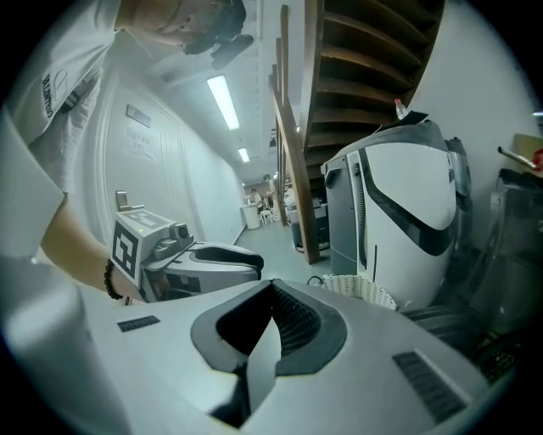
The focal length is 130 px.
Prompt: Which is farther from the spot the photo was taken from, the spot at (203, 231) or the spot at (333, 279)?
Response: The more distant is the spot at (203, 231).

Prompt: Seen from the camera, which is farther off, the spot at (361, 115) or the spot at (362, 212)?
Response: The spot at (361, 115) is further.

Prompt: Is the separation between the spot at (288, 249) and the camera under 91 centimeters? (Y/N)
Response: N

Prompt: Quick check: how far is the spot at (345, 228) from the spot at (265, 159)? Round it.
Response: About 340 centimeters apart.

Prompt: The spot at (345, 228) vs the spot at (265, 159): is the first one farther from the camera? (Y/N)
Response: N

